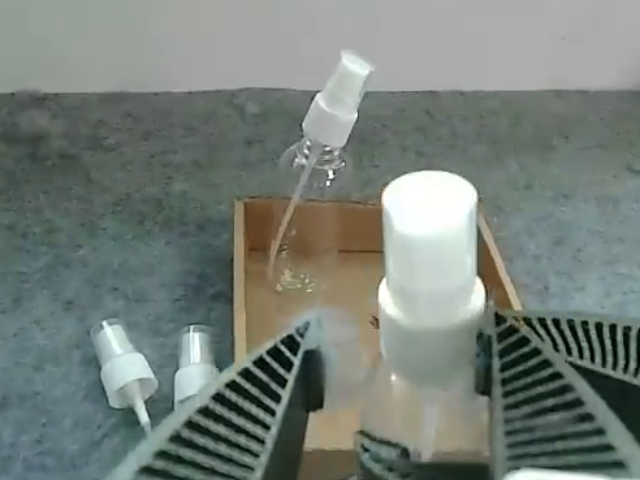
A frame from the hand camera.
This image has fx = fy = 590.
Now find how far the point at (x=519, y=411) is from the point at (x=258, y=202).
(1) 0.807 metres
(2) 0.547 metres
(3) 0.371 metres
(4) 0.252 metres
4
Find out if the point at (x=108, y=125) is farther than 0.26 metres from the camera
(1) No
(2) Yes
2
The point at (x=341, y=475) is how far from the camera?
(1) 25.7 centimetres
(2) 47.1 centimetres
1
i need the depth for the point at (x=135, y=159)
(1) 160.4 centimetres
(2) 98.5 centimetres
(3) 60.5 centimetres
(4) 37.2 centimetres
4
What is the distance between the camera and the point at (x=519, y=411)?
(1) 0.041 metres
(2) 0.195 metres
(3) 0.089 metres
3
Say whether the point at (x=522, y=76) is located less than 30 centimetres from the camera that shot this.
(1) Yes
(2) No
2
